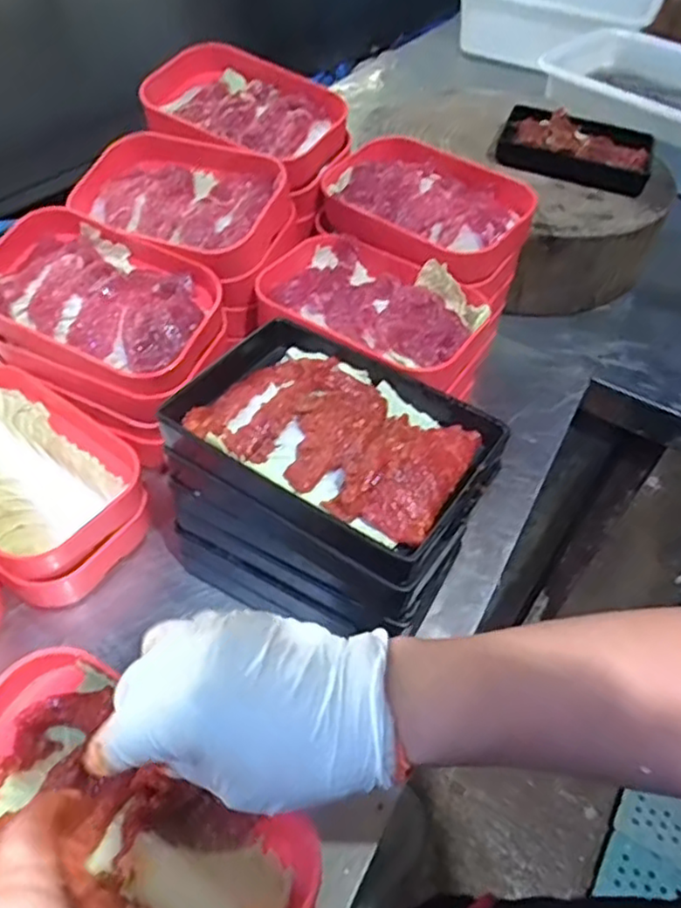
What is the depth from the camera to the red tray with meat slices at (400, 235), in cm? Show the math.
Opposite edges: (331, 167), (523, 245)
Physical span parallel to the image plane ≈ 18.9 cm
Span in the image = √((523 − 331)² + (245 − 167)²) = 207 px
Focal length ≈ 680 px
Depth = focal length × physical span ÷ span in the image = 680 × 18.9 ÷ 207 = 62.1 cm
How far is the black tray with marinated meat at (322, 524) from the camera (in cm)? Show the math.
Opposite edges: (222, 357), (453, 533)
Physical span parallel to the image plane ≈ 18.8 cm
Span in the image = √((453 − 222)² + (533 − 357)²) = 290 px
Depth = focal length × physical span ÷ span in the image = 680 × 18.8 ÷ 290 = 44.1 cm
